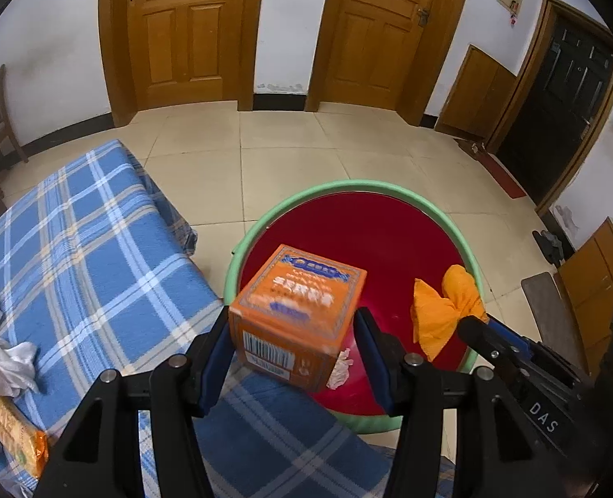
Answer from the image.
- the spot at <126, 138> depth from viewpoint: 1.145 meters
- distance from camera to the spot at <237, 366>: 0.129 meters
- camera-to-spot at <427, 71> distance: 1.402 meters
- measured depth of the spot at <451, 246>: 0.241 meters
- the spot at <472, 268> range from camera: 0.215 meters
